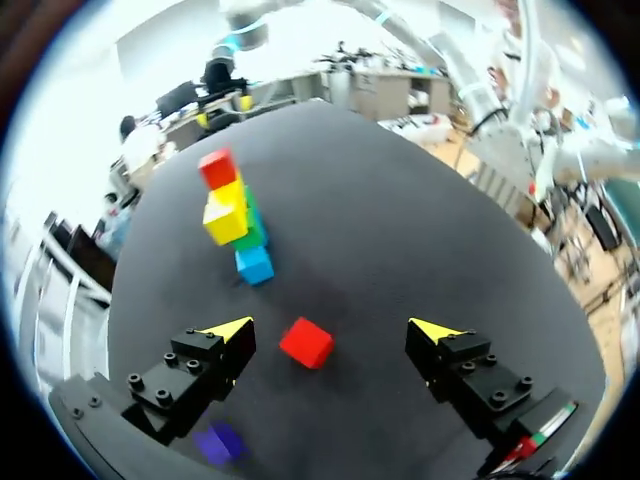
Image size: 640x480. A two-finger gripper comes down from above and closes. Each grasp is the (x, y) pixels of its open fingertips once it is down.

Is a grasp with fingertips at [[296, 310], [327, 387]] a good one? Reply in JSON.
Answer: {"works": true}

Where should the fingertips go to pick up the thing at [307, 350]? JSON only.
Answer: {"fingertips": [[287, 330], [337, 363]]}

